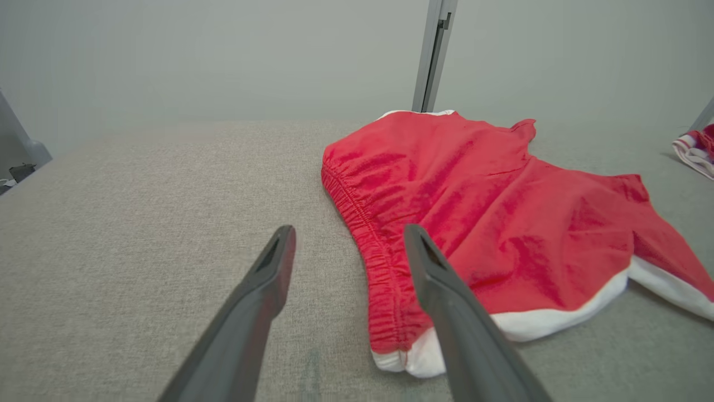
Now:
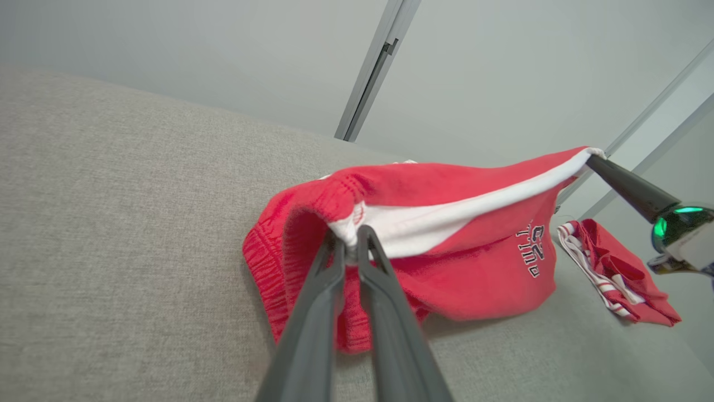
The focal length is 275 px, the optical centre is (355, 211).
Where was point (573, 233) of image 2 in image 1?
[695, 145]
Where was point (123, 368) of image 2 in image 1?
[302, 255]
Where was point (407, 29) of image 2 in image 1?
[457, 1]
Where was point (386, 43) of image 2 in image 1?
[440, 21]
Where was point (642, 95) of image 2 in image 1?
out of view
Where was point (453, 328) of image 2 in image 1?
hidden
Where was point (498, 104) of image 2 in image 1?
[581, 38]
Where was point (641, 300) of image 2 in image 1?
out of view
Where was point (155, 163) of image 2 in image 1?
[287, 155]
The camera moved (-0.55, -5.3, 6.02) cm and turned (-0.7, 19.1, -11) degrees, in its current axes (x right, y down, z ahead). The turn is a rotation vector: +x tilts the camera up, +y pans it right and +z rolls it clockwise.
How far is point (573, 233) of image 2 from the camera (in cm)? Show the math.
Match in image 1: (695, 145)
Lens distortion: too large to triangulate
Depth by eye ≈ 42.8 cm
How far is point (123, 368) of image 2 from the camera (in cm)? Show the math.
Match in image 1: (302, 255)
Lens distortion: too large to triangulate
Depth by eye ≈ 11.5 cm
